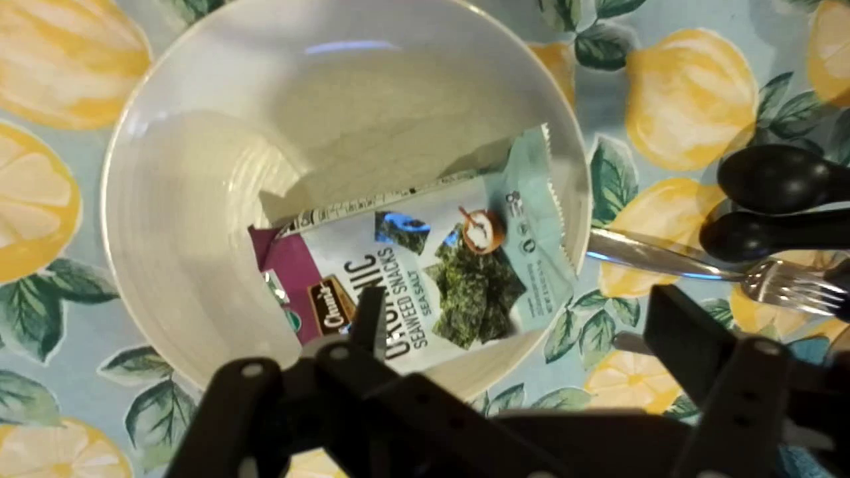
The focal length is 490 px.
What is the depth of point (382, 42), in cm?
20.4
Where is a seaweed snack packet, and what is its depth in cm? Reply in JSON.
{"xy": [455, 243], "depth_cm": 20.9}
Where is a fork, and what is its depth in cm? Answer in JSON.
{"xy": [777, 283], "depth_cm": 31.8}
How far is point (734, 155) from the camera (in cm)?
27.0
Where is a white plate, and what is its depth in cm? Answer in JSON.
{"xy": [355, 90], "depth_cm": 21.5}
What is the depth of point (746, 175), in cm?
26.4
